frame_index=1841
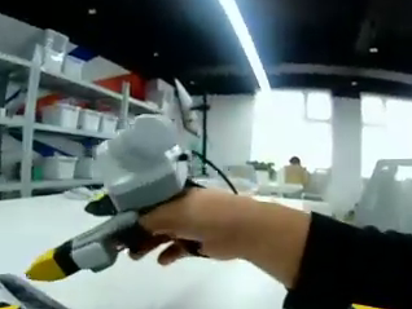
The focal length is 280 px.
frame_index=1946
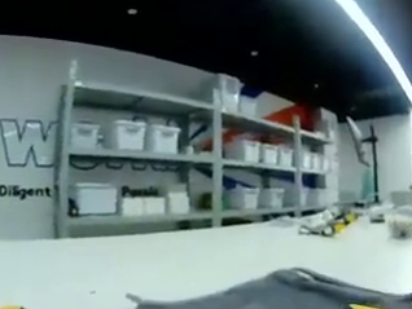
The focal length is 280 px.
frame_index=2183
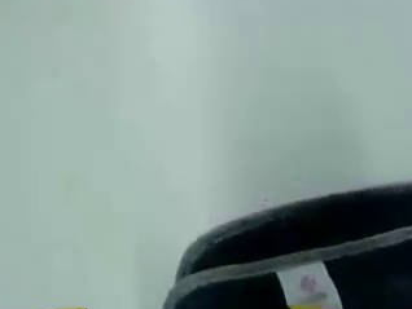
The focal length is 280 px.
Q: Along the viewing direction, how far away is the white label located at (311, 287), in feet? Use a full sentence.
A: The estimated depth of the white label located at (311, 287) from the camera is 0.4 feet.
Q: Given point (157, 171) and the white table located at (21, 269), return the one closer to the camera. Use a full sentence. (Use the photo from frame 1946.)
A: Of point (157, 171) and the white table located at (21, 269), the lower depth value goes to the white table located at (21, 269).
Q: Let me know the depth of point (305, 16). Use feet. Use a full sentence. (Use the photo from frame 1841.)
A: Seen from the camera, point (305, 16) lies at a depth of 10.0 feet.
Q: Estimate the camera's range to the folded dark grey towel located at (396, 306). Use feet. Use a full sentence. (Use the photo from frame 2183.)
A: In camera coordinates, the folded dark grey towel located at (396, 306) has a depth of 0.4 feet.
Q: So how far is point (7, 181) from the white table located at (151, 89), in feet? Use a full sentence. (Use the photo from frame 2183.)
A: distance from point (7, 181) to the white table located at (151, 89) is roughly 0.5 feet
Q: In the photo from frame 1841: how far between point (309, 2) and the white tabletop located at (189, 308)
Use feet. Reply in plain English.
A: Straight-line distance, point (309, 2) to the white tabletop located at (189, 308): 11.1 feet.
